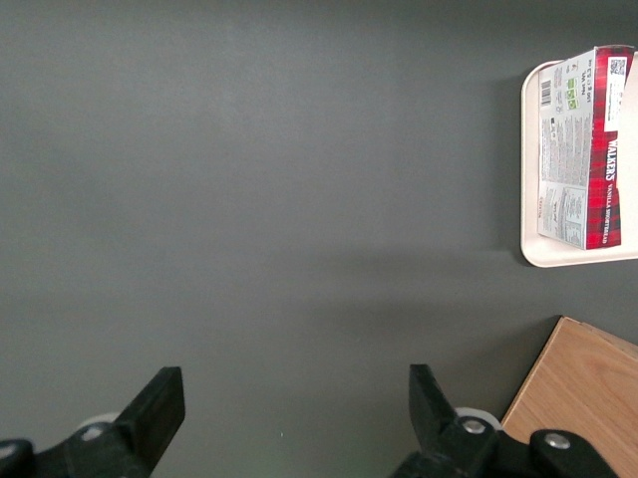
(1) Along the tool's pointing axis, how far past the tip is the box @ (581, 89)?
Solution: Around 28.0cm
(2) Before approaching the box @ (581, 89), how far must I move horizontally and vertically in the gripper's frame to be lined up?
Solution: 29.2cm to the right and 17.5cm up
